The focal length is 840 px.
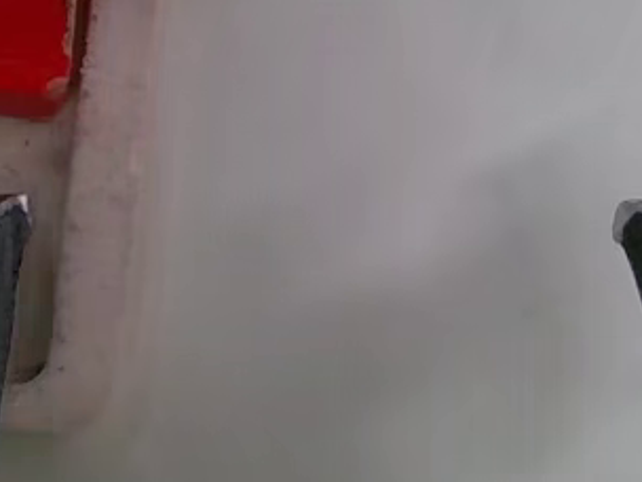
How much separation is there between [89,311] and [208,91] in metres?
0.034

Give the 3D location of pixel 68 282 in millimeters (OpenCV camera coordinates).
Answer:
(-30, 5, 99)

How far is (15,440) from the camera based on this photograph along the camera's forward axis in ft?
0.308

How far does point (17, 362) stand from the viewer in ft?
0.323

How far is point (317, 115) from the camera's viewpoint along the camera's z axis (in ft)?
0.392

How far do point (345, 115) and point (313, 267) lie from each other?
2.3 centimetres

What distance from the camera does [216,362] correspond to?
4.17 inches

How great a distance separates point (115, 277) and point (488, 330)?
0.172ft

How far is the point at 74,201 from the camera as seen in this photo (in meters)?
0.100

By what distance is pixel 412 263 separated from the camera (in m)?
0.120

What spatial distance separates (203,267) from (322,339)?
18mm

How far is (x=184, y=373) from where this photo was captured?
0.104 metres

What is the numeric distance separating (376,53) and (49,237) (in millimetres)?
56

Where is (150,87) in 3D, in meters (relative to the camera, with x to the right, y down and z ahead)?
(-0.023, -0.020, 0.109)

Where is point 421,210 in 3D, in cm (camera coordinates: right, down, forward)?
(1.4, -0.5, 12.3)

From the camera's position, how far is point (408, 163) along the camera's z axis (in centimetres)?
12.4

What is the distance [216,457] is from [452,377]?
0.034 metres

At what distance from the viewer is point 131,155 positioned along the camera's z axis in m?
0.104
